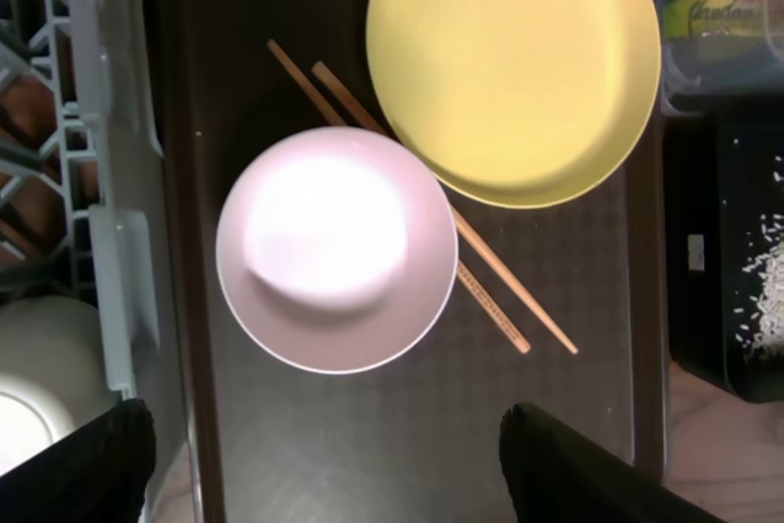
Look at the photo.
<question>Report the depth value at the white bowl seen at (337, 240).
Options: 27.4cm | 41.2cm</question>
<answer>27.4cm</answer>
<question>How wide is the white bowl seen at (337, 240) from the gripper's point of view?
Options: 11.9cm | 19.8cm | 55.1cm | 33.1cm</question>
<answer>11.9cm</answer>
